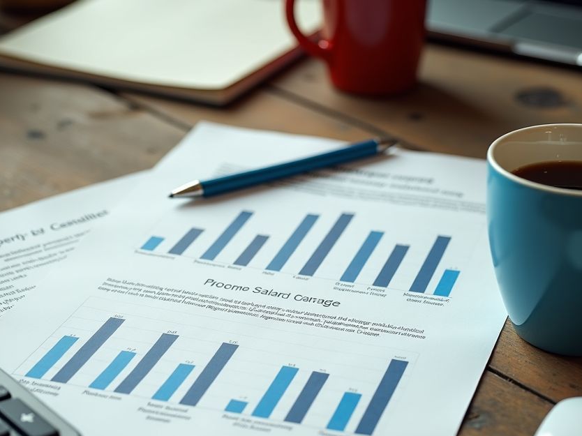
Quick one: depth of the blue ballpoint pen? Give it in centimeters. Reply in plain English.
75.9 cm, roughly.
